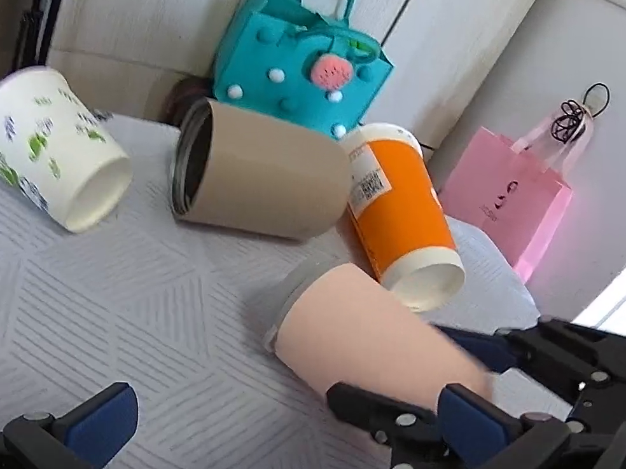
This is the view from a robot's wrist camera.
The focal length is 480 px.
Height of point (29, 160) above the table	1.5 inches
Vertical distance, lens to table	7.2 inches
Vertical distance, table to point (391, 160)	2.6 inches
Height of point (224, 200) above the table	1.4 inches
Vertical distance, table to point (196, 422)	0.0 inches
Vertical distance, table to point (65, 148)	1.9 inches
